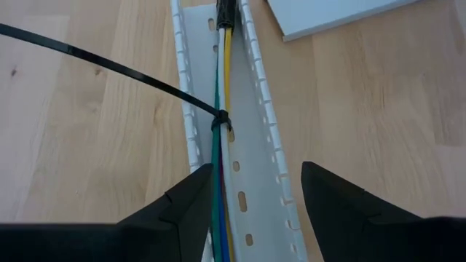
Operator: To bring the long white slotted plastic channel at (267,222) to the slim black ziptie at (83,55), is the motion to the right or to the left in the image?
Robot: left
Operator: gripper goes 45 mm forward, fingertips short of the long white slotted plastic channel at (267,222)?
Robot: no
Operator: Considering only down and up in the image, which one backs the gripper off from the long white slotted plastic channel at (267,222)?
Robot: up
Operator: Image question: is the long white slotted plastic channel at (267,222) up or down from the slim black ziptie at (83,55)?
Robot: down
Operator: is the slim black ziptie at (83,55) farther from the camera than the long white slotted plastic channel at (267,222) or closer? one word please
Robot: closer
